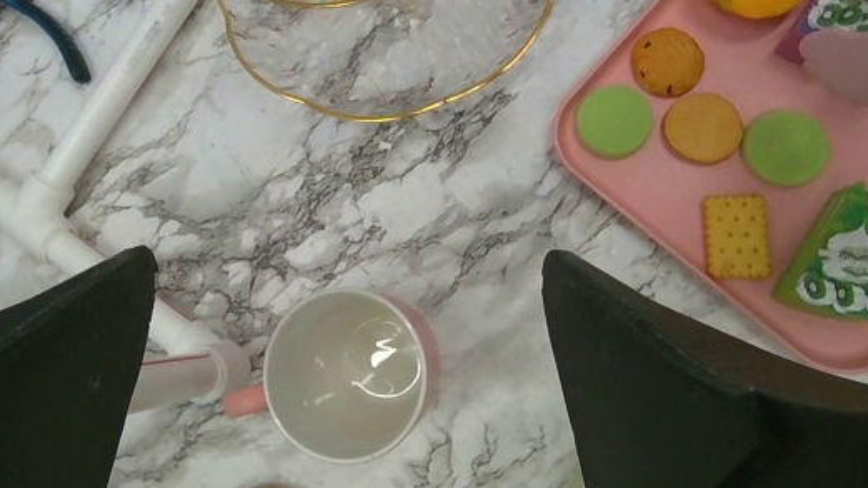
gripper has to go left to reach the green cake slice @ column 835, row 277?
no
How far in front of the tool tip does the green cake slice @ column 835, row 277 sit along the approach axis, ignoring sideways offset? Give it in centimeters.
9.2 cm
